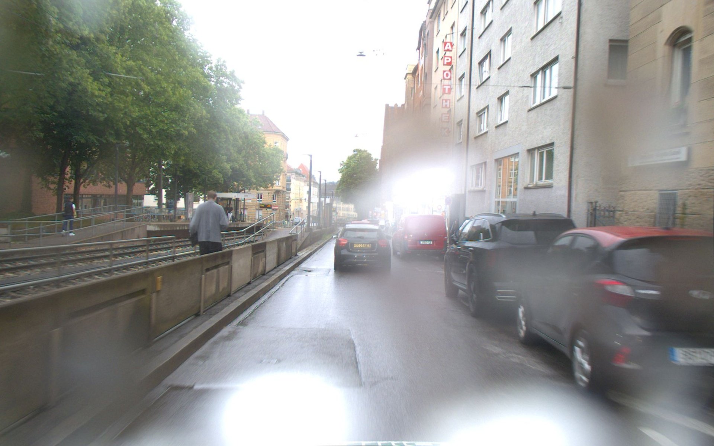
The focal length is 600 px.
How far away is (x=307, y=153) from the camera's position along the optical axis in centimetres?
3302

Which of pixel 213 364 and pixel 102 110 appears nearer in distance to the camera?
pixel 213 364

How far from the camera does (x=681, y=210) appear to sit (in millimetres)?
12028

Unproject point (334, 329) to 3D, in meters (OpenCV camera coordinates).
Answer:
(-0.43, 1.57, 8.98)

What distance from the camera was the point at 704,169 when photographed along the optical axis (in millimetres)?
11422

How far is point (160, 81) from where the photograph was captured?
128ft

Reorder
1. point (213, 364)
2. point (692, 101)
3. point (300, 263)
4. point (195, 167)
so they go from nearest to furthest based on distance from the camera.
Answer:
1. point (213, 364)
2. point (692, 101)
3. point (300, 263)
4. point (195, 167)

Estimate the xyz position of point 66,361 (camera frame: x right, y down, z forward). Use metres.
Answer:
(-2.17, 0.99, 4.40)

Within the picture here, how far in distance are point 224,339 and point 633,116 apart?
1120cm

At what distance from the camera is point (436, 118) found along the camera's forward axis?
46780 mm

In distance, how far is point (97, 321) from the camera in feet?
16.4

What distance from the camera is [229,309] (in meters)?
9.61

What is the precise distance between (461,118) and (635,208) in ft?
75.6

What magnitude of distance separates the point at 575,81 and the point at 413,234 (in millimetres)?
8892

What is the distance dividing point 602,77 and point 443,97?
26830 millimetres

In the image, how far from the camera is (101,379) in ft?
16.7

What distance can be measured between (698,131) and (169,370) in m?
10.6

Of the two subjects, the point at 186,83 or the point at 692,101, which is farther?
the point at 186,83

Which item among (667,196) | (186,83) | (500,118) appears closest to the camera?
(667,196)

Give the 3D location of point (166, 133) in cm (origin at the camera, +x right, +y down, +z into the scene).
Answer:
(-1247, -519, 3806)

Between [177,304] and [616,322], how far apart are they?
486 cm

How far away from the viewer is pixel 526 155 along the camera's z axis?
76.6 feet

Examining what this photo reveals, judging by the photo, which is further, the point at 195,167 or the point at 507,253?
the point at 195,167
